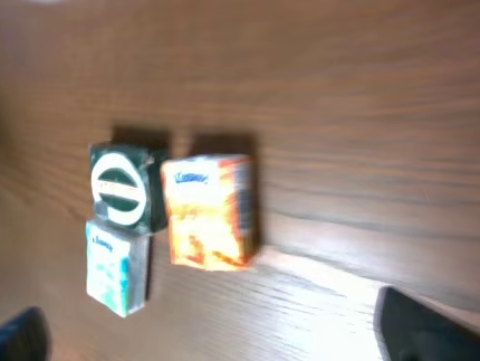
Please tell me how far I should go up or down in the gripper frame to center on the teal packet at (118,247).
0.087 m down
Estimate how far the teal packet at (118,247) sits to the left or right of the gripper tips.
0.066 m left
